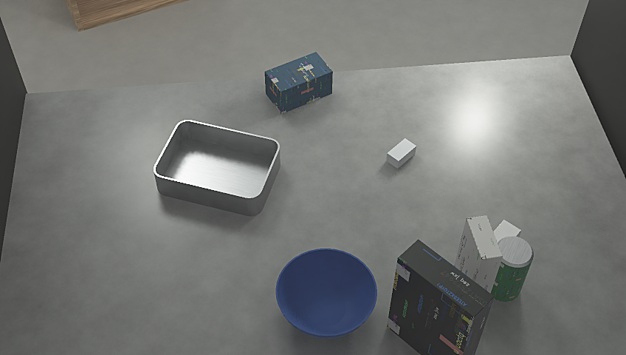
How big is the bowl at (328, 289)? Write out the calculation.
Physical size ≈ 16.9 cm
Edge pixels: (292, 325), (359, 259)
Size in pixels = √((359 − 292)² + (325 − 259)²) = 94 px
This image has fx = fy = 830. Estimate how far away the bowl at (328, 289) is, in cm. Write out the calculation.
Distance = focal length × physical size ÷ size in pixels = 830 × 16.9 ÷ 94 = 149.2 cm
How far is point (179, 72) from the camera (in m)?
2.800
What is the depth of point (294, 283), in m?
1.507
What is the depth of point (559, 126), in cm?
179.8
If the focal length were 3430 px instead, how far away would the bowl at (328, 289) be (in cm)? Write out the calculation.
Distance = focal length × physical size ÷ size in pixels = 3430 × 16.9 ÷ 94 = 616.7 cm
